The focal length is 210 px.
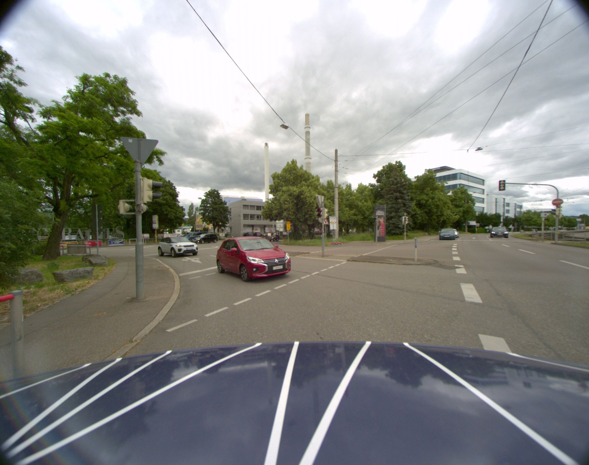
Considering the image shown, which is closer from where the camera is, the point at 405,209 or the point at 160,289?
the point at 160,289

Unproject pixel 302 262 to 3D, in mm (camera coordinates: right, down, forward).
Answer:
(428, 1675, 11970)

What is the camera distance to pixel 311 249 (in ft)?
70.2

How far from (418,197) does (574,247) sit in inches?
1190

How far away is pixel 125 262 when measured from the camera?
15090 mm

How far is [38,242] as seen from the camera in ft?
16.4

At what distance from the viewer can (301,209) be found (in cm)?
3313

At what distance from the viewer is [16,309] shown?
178 inches

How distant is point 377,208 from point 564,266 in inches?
816

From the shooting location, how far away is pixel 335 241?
2817 centimetres

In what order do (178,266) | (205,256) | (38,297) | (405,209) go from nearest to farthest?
(38,297), (178,266), (205,256), (405,209)

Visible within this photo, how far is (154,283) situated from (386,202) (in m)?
34.7

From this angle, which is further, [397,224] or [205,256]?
[397,224]

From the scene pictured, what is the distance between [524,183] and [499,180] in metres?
1.80

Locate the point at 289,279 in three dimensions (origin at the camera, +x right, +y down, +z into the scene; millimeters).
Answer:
(-168, 1663, 7533)

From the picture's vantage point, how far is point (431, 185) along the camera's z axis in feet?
139

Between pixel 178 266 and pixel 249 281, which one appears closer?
pixel 249 281

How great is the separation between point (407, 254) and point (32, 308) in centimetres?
1521

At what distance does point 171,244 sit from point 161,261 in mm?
2343

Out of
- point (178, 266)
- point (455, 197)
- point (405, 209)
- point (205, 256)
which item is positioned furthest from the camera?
point (455, 197)

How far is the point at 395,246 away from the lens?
20.3 meters

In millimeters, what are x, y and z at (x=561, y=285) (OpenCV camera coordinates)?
(6553, 1311, 5122)

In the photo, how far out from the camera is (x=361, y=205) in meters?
55.4
